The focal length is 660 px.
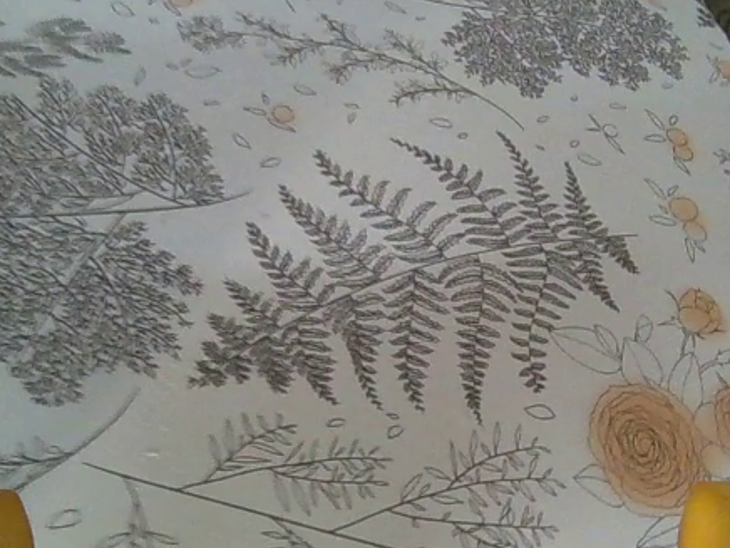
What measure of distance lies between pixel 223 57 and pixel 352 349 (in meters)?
0.116

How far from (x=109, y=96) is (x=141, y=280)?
6.8 centimetres

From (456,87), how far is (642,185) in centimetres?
8.1

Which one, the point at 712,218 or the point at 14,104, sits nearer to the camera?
the point at 14,104

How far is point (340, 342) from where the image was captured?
0.631 feet

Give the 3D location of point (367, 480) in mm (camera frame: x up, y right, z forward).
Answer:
(-55, 1, 176)

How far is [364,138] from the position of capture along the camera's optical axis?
23.0 cm

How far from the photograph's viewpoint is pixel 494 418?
0.193 metres

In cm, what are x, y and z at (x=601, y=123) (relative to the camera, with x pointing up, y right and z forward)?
(6.1, 9.5, 26.4)

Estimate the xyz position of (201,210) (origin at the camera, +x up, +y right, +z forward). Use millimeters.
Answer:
(20, -50, 201)

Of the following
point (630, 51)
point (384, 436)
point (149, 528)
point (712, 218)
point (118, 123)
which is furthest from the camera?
point (630, 51)

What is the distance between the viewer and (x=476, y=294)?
21.2 centimetres

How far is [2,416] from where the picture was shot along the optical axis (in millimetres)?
160

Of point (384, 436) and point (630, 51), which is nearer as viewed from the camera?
point (384, 436)

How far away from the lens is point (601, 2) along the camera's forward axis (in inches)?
11.92

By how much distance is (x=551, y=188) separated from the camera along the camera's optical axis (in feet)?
0.792

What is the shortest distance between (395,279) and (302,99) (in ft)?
0.246

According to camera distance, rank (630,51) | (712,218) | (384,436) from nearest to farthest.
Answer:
(384,436), (712,218), (630,51)

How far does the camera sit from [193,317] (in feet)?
0.605

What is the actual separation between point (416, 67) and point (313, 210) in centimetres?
8.1

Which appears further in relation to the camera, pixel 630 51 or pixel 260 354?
pixel 630 51

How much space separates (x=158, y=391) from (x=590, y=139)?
0.187 m

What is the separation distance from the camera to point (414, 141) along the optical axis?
0.235 metres
